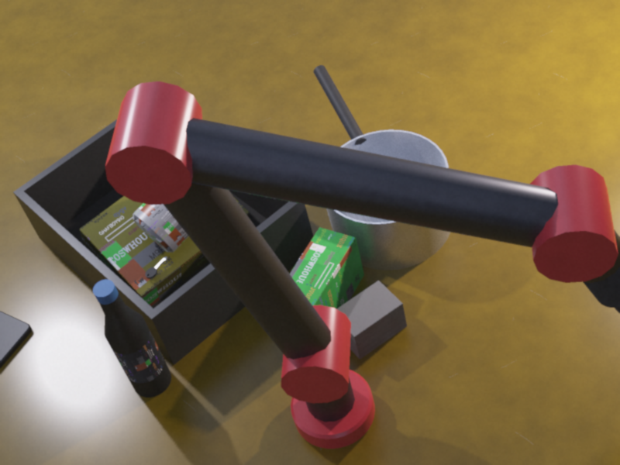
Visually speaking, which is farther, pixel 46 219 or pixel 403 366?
pixel 46 219

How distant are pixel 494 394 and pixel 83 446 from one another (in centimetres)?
60.1

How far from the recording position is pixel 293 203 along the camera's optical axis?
1.640 m

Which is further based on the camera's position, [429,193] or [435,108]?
[435,108]

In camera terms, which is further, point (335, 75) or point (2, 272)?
point (335, 75)

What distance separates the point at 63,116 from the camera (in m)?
2.067

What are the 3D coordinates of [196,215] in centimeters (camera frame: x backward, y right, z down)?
(-116.1, -12.4, -1.8)

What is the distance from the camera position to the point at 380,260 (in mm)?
1659

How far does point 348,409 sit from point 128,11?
1146mm

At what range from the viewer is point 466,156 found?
1806 millimetres

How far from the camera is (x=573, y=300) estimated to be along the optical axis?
5.174ft

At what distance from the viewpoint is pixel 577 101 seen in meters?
1.845

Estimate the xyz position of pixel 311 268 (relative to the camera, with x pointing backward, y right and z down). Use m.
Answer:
(-1.585, 0.003, 0.054)

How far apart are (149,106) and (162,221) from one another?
1.730 feet

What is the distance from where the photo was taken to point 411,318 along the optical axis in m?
1.607

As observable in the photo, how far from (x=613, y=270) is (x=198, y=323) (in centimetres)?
67.3

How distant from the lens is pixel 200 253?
1.698 metres
